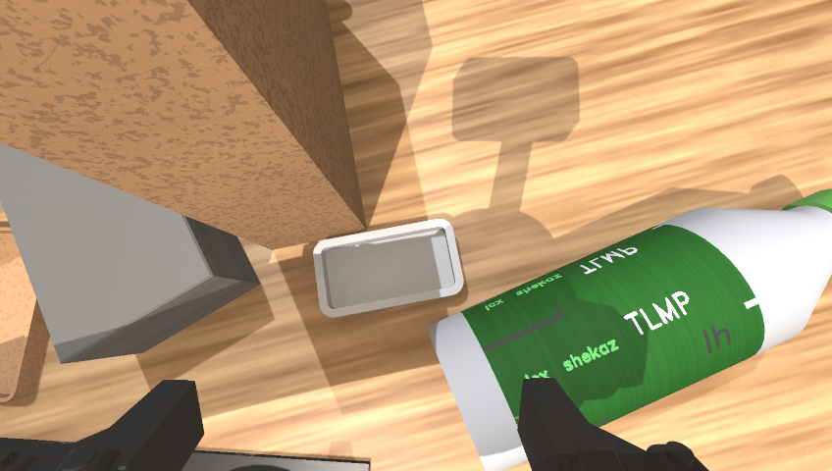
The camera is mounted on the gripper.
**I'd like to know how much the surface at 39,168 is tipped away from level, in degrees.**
0

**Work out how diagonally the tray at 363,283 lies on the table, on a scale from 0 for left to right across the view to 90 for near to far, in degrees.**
10

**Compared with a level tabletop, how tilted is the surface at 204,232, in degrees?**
90

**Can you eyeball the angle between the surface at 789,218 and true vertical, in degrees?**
44

